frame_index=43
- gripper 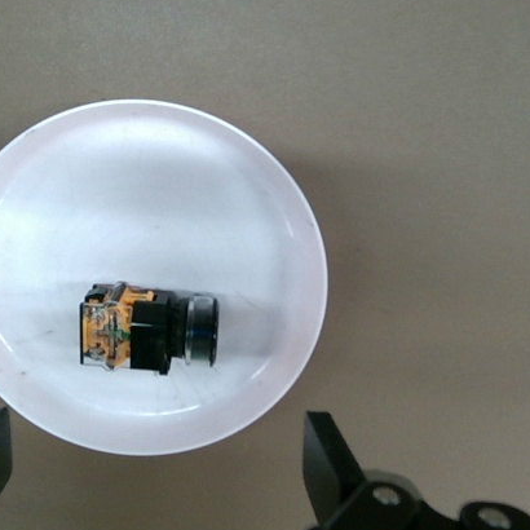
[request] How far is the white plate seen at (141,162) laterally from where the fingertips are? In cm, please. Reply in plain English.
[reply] Estimate: 1.4 cm left.
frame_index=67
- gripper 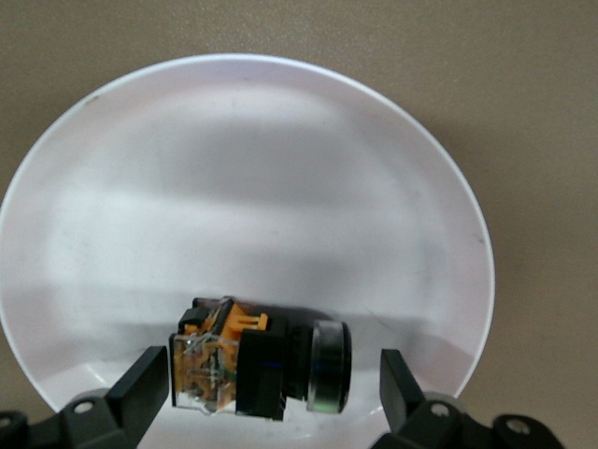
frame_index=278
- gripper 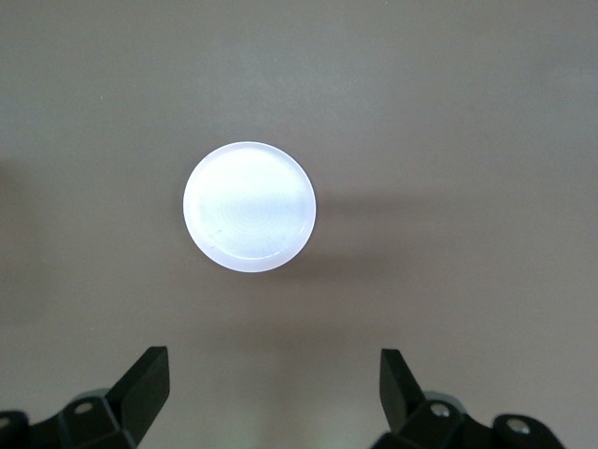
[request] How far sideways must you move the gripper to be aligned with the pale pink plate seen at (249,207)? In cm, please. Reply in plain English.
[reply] Something like 6.0 cm left.
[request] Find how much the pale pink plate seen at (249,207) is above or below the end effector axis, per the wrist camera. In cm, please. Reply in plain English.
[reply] Looks like 4.5 cm up.
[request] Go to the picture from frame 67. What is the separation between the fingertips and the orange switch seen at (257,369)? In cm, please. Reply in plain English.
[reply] Close to 3.2 cm.
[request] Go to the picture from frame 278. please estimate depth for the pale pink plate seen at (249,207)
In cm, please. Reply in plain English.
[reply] 52.1 cm or so.
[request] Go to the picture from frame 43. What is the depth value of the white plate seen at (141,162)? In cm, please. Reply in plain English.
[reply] 24.4 cm or so.
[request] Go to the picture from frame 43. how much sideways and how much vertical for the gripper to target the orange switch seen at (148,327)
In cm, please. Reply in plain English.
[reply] Go 1.1 cm left and 1.0 cm up.
